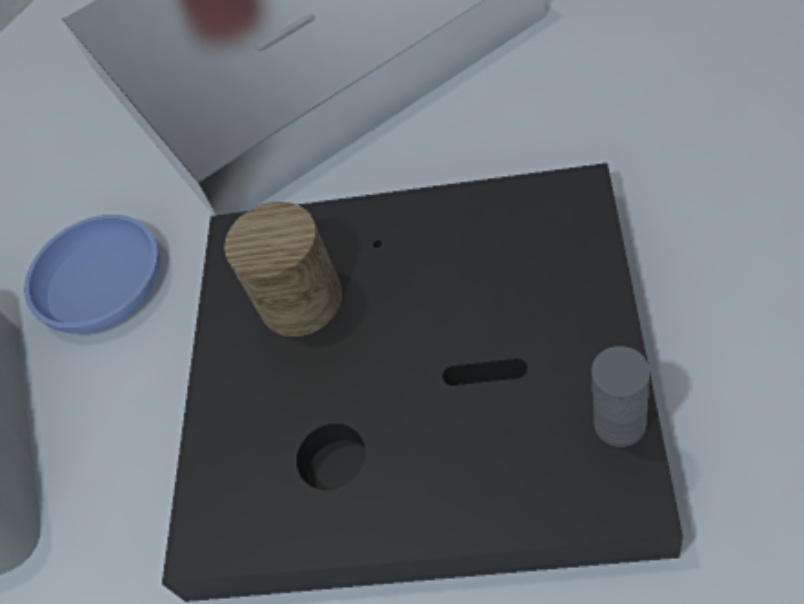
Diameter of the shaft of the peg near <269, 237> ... 0.04 metres
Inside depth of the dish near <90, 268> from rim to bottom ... 0.01 metres
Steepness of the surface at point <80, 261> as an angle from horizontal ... 1°
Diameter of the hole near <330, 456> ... 0.03 metres
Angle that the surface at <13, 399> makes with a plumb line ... 0°
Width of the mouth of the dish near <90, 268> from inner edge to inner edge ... 0.06 metres
